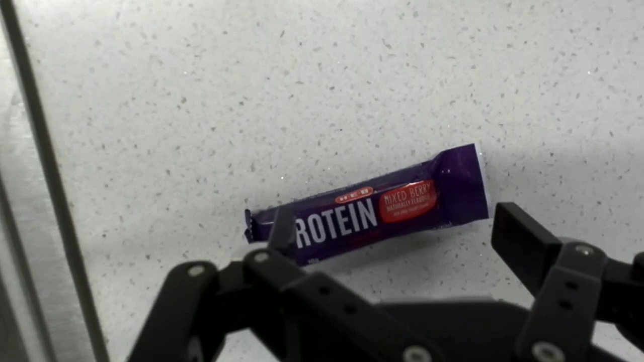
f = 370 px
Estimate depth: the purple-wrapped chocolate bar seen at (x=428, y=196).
From the viewpoint of this photo, the purple-wrapped chocolate bar seen at (x=428, y=196) is 210 millimeters away.
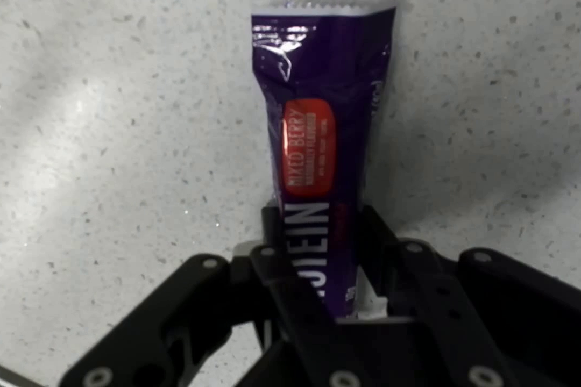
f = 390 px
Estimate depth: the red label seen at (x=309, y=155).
From the viewpoint of this photo, the red label seen at (x=309, y=155) is 138 millimeters away.
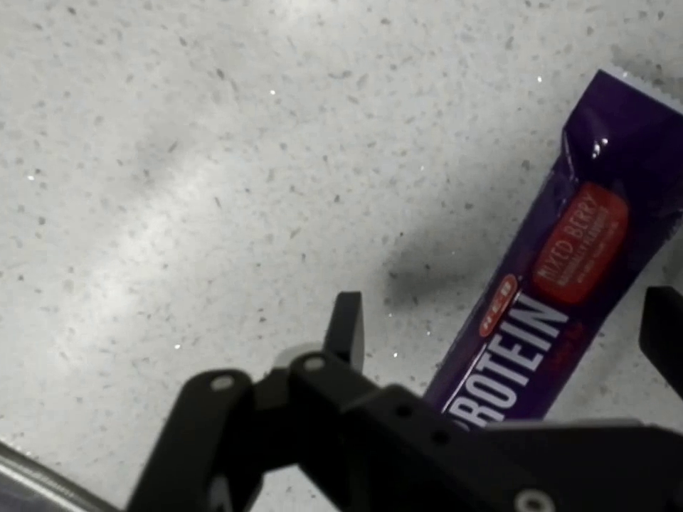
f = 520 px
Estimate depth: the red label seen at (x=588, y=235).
From the viewpoint of this photo, the red label seen at (x=588, y=235) is 152 millimeters away.
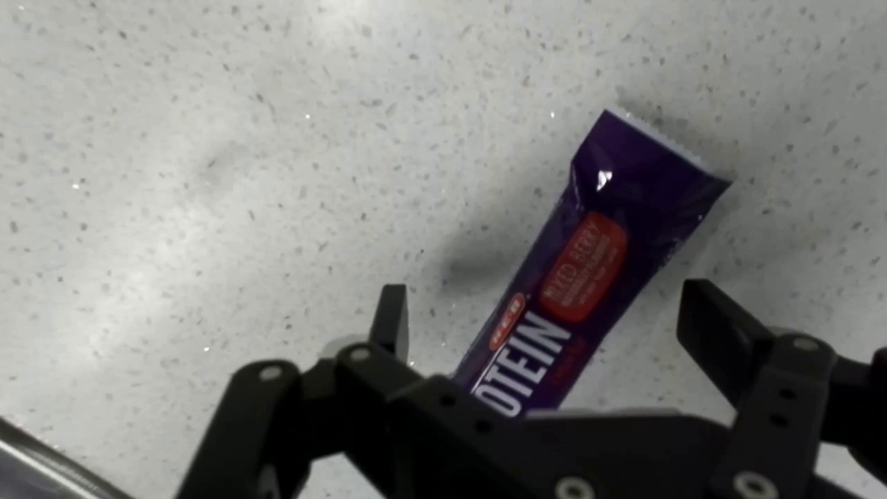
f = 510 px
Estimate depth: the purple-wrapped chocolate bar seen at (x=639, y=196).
From the viewpoint of this photo, the purple-wrapped chocolate bar seen at (x=639, y=196) is 160 millimeters away.
